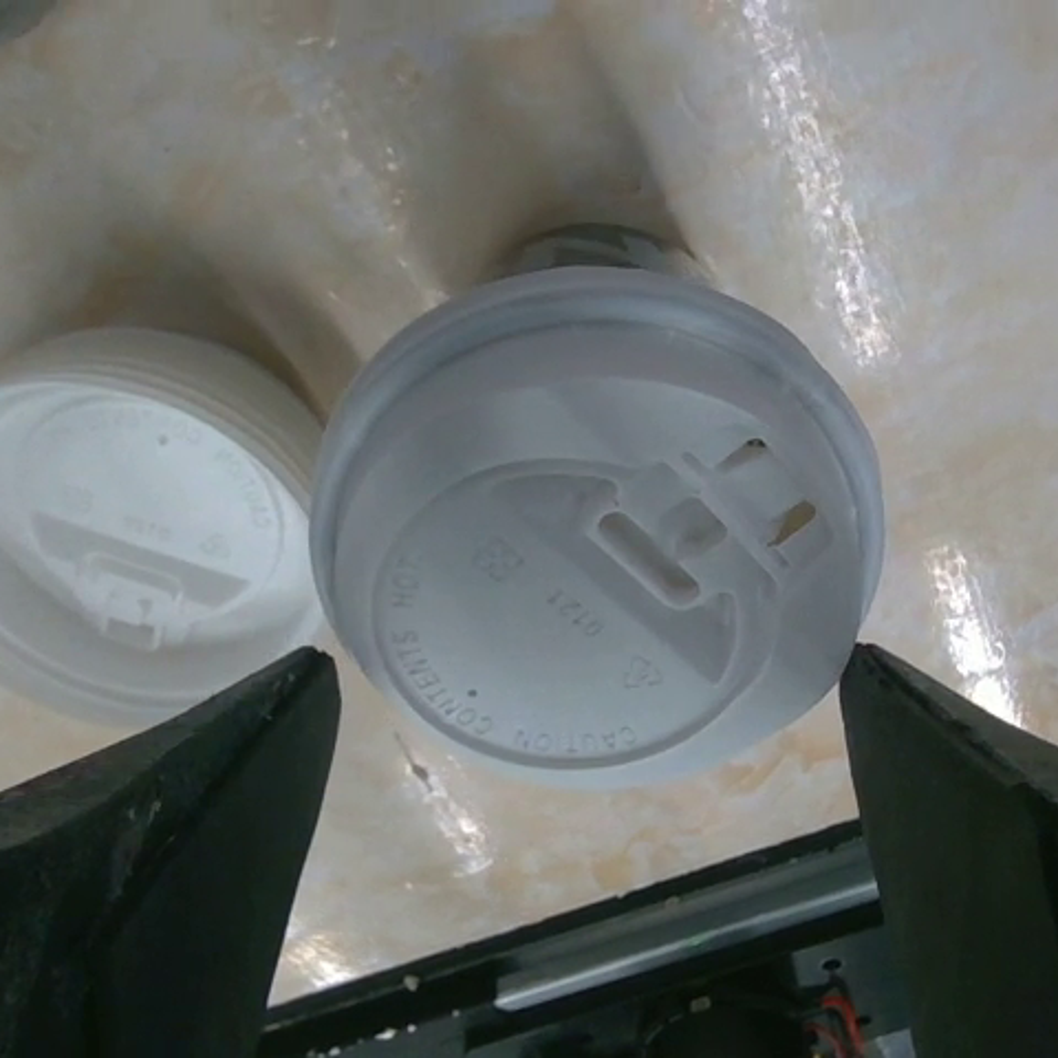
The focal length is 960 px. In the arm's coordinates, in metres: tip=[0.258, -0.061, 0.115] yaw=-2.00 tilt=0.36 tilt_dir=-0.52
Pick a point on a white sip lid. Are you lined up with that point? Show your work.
White sip lid: at (95, 512)
Going straight down, the gripper lands at: (588, 666)
Gap right in the image ≈ -0.109 m
Gap up in the image ≈ -0.009 m (measured in the arm's xy plane; from this camera angle, the point appears above the landing spot)
Image right, in the arm's axes = (cos(yaw), sin(yaw)) = (cos(-2.00), sin(-2.00)) = (-0.416, -0.909)
Image up, in the arm's axes = (-sin(yaw), cos(yaw)) = (0.909, -0.416)
Move = gap right × image right + gap up × image up = -0.109 × (-0.416, -0.909) + (-0.009) × (0.909, -0.416) = (0.037, 0.103) m
Target = tip + move = (0.258, -0.061) + (0.037, 0.103) = (0.295, 0.042) m
Length of the move = √(0.037² + 0.103²) = 0.109 m
Lined up (within 0.02 m)? 0.109 ≥ 0.02, so no
